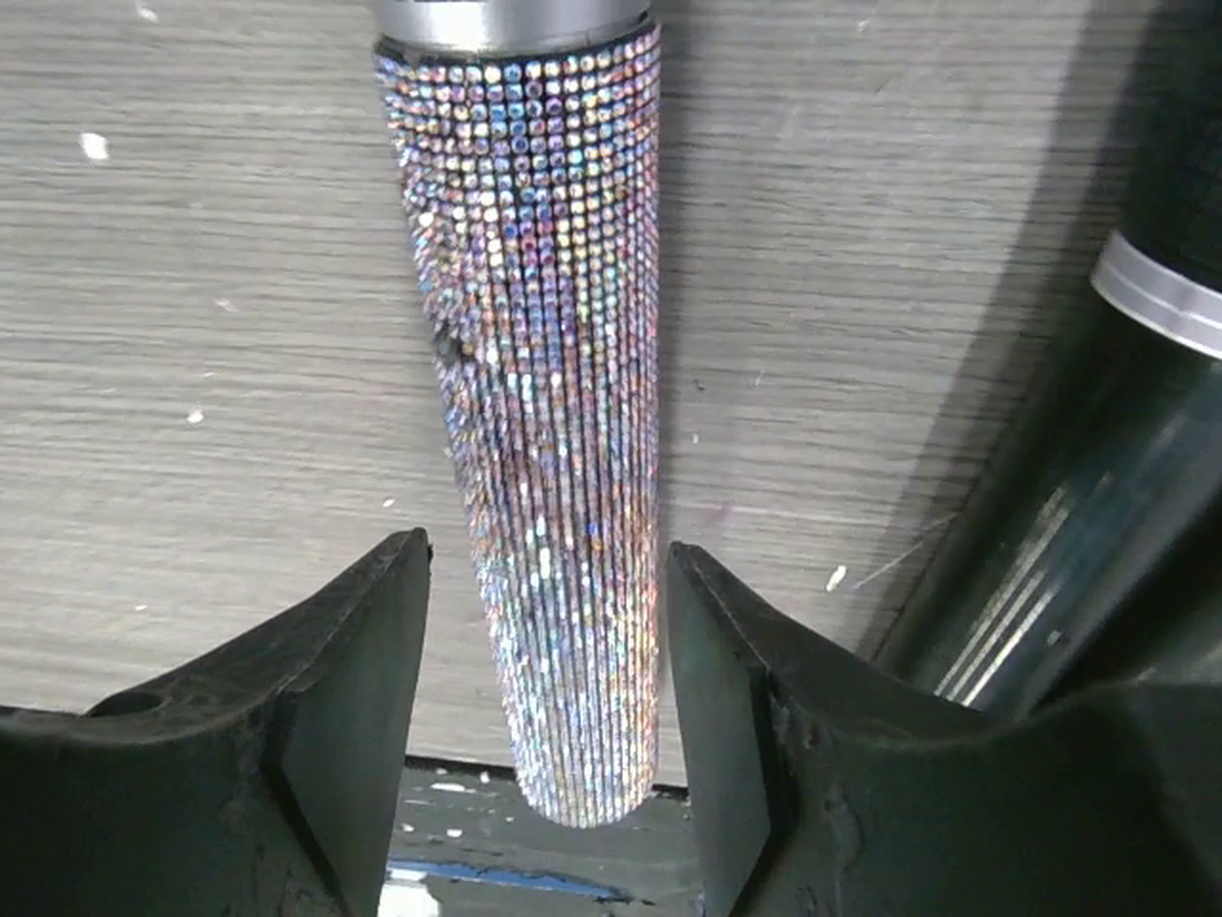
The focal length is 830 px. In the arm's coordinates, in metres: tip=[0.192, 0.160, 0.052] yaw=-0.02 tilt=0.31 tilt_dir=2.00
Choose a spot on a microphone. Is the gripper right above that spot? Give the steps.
Microphone: pixel (1219, 325)
Where the gripper would land: (545, 535)
Offset right in the image ~ 0.099 m
Offset up in the image ~ 0.048 m
Image right, in the arm's axes = (cos(yaw), sin(yaw)) = (cos(-0.02), sin(-0.02)) = (1.000, -0.020)
Image up, in the arm's axes = (-sin(yaw), cos(yaw)) = (0.020, 1.000)
Move = offset right * image right + offset up * image up = 0.099 * (1.000, -0.020) + 0.048 * (0.020, 1.000) = (0.100, 0.046) m
Goal = tip + move = (0.192, 0.160) + (0.100, 0.046) = (0.292, 0.206) m
Distance to move = sqrt(0.100**2 + 0.046**2) = 0.110 m
Lined up (within 0.02 m)? 0.110 >= 0.02, so no
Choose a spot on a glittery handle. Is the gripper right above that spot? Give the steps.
Glittery handle: pixel (527, 132)
Where the gripper would land: (545, 535)
Offset right in the image ~ -0.002 m
Offset up in the image ~ 0.071 m
Image right, in the arm's axes = (cos(yaw), sin(yaw)) = (cos(-0.02), sin(-0.02)) = (1.000, -0.020)
Image up, in the arm's axes = (-sin(yaw), cos(yaw)) = (0.020, 1.000)
Move = offset right * image right + offset up * image up = -0.002 * (1.000, -0.020) + 0.071 * (0.020, 1.000) = (-0.001, 0.071) m
Goal = tip + move = (0.192, 0.160) + (-0.001, 0.071) = (0.191, 0.231) m
Distance to move = sqrt((-0.001)**2 + 0.071**2) = 0.071 m
Lined up (within 0.02 m)? 0.071 >= 0.02, so no
